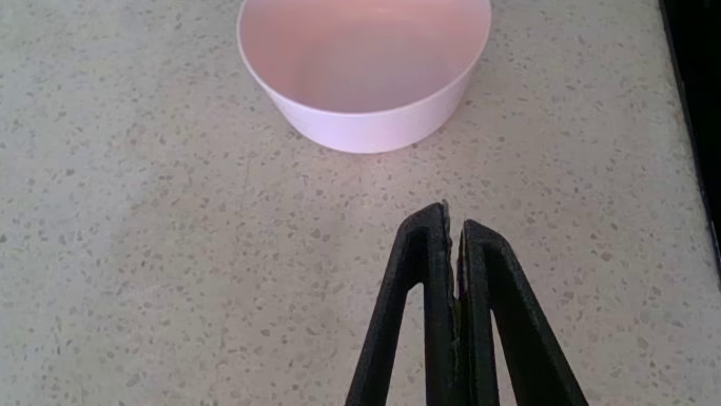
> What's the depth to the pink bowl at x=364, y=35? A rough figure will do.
376 mm.
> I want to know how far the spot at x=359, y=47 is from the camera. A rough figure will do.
374 mm.
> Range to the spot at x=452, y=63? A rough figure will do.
360 mm.
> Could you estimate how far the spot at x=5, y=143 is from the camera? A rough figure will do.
365 mm.
